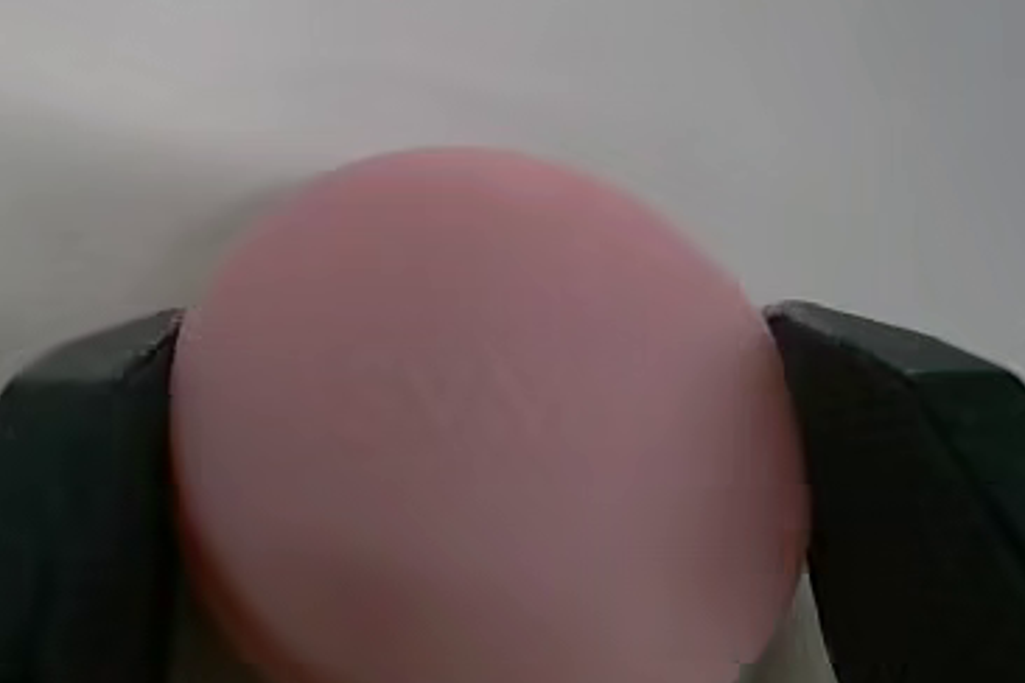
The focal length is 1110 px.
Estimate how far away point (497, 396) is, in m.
0.081
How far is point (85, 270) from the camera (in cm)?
10.9
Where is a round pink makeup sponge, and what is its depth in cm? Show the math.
Location: (488, 477)
Opposite edges: (179, 501), (794, 433)
Size in pixels = sqrt((794 - 179)^2 + (501 - 433)^2) = 619 px
Real size: about 4.7 cm
Depth = focal length * real size / size in pixels = 1110 * 4.7 / 619 = 8.4 cm
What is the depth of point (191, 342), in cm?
8.4
